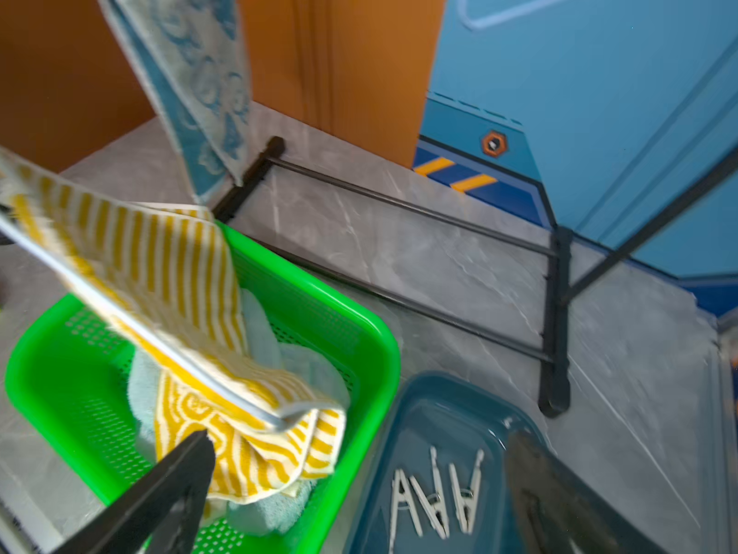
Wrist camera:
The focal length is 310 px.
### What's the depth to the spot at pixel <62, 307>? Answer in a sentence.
In this image, the depth of the spot at pixel <62, 307> is roughly 346 millimeters.

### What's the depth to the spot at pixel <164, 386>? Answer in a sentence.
In this image, the depth of the spot at pixel <164, 386> is roughly 332 millimeters.

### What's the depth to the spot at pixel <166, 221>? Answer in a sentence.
In this image, the depth of the spot at pixel <166, 221> is roughly 341 millimeters.

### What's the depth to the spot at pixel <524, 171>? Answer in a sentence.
In this image, the depth of the spot at pixel <524, 171> is roughly 542 millimeters.

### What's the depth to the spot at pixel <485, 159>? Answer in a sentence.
In this image, the depth of the spot at pixel <485, 159> is roughly 562 millimeters.

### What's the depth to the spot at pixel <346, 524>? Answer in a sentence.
In this image, the depth of the spot at pixel <346, 524> is roughly 338 millimeters.

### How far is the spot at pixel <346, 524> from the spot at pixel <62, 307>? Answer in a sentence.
From the spot at pixel <346, 524> to the spot at pixel <62, 307> it is 394 millimeters.

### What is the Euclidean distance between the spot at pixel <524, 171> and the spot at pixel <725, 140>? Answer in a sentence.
A string stretched from the spot at pixel <524, 171> to the spot at pixel <725, 140> would measure 227 millimeters.

